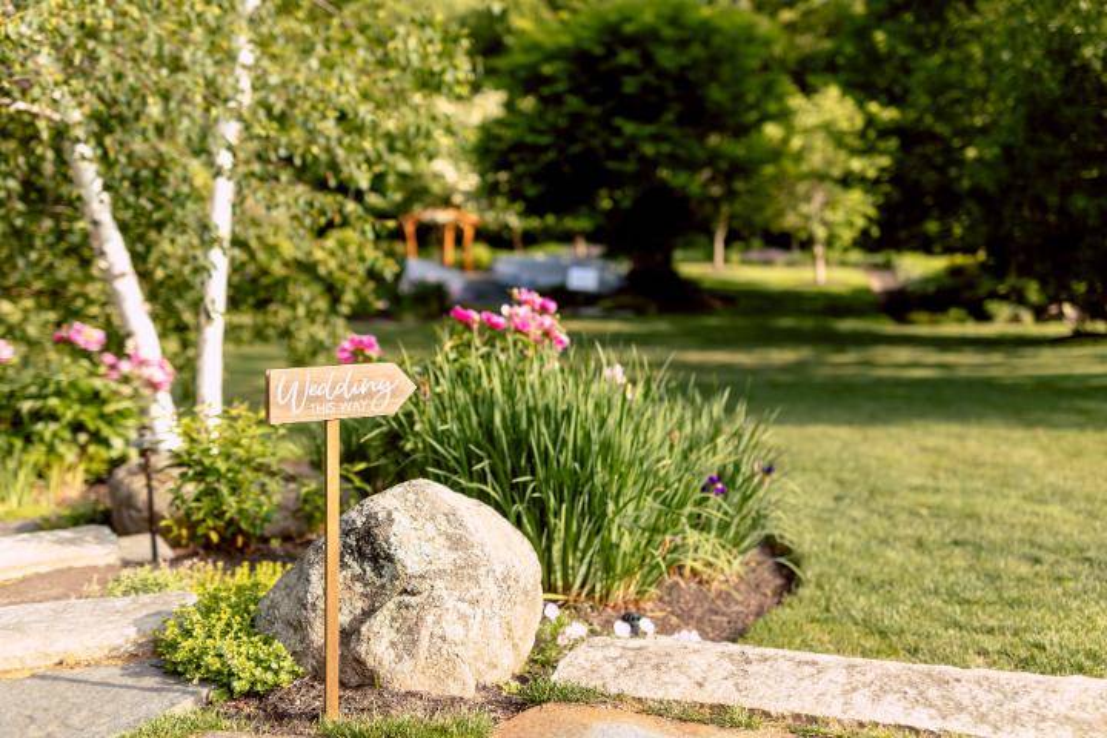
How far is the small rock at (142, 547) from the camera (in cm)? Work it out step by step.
Endpoints: (118, 555), (174, 552)
Physical size: about 30.7 cm
Size in the image = sqrt((174 - 118)^2 + (555 - 552)^2) = 56 px
Focal length: about 1120 px
Distance from the camera = focal length * physical size / size in the image = 1120 * 30.7 / 56 = 614.0 cm
